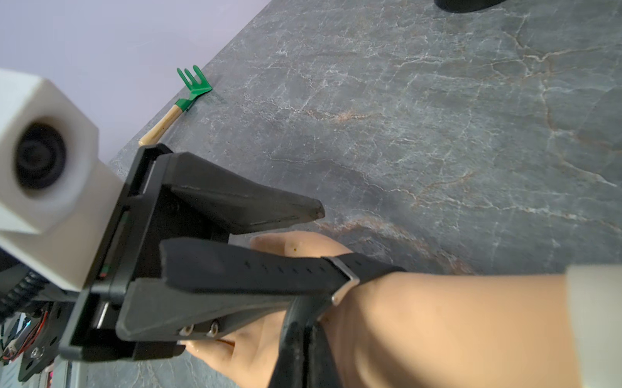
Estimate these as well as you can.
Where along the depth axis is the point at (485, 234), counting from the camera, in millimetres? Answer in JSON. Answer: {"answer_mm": 151}
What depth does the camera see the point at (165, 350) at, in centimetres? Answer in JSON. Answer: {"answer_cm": 13}
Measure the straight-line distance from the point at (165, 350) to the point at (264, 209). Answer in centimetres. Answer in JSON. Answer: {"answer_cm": 8}
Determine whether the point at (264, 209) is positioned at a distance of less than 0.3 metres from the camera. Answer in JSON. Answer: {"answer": true}
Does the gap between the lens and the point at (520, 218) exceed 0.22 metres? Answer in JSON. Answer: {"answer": false}
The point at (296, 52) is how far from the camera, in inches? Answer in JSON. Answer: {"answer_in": 14}
